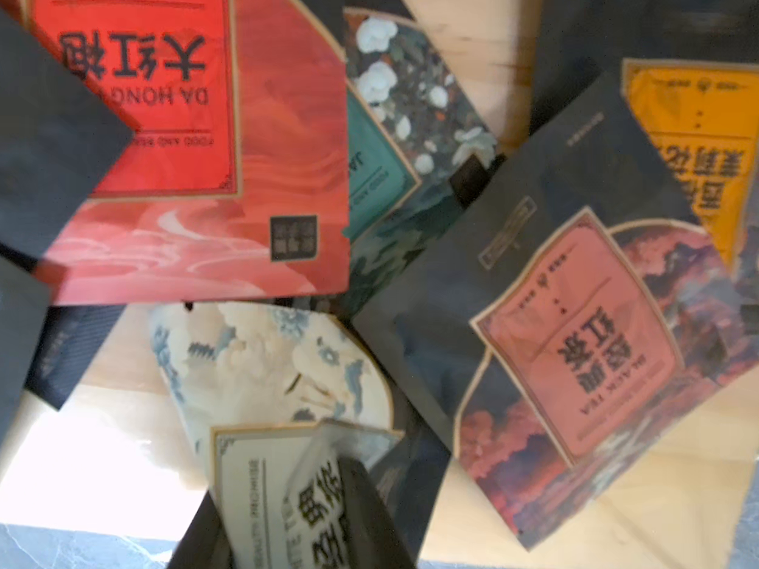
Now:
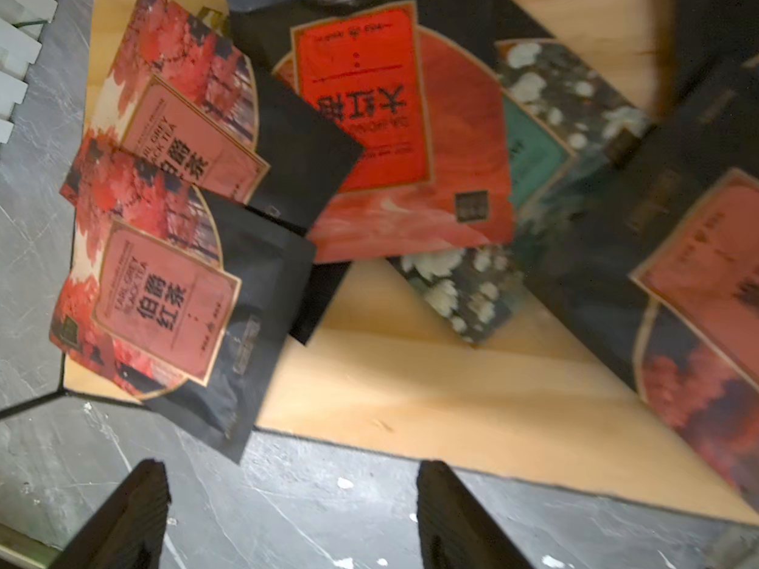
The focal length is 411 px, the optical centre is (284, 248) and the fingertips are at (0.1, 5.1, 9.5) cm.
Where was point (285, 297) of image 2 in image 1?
[4, 357]
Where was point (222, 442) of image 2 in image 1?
out of view
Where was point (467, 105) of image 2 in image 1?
[298, 88]
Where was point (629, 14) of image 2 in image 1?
[494, 12]
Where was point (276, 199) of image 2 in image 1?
out of view
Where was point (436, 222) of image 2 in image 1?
[241, 256]
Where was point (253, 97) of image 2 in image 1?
out of view
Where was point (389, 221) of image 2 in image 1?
[171, 250]
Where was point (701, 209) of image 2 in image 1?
[549, 248]
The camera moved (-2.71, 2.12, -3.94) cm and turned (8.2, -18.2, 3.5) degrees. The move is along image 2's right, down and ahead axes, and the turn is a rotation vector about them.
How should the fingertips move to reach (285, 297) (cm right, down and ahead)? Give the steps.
Match in image 1: (4, 357)
Lens distortion: small
With the camera's turn undone = (4, 357) rotated by (-8.2, 18.2, -3.5) degrees = (165, 414)
Parallax in x = 165 − 285 = -120 px
Pixels from centre = 165 − 284 = -119 px
Depth = (focal length × move right − pixels from centre × move ahead) ÷ parallax = (411 × (-2.71) − (-119) × (-3.94)) ÷ (-120) = (-1113.81 − 468.86) ÷ (-120) = -1582.67 ÷ (-120) = 13.2 cm
Right of the camera = (x − centre x) × depth ÷ focal length = (285 − 284) × 13.2 ÷ 411 = 0.0 cm
Down from the camera = (y − centre y) × depth ÷ focal length = (297 − 248) × 13.2 ÷ 411 = 1.6 cm
From the fingertips = (right, down, depth) − fingertips = (0.0, 1.6, 13.2) − (0.1, 5.1, 9.5) = (-0.1, -3.5, 3.7) cm
Between the fingers? no
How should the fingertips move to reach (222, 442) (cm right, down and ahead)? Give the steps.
Match in image 1: out of view, so can't triangulate
Depth ≈ 14.9 cm
Right of the camera ≈ -2.3 cm
Down from the camera ≈ 6.6 cm
From the fingertips = (right, down, depth) − fingertips = (-2.3, 6.6, 14.9) − (0.1, 5.1, 9.5) = (-2.4, 1.5, 5.4) cm
Between the fingers? no
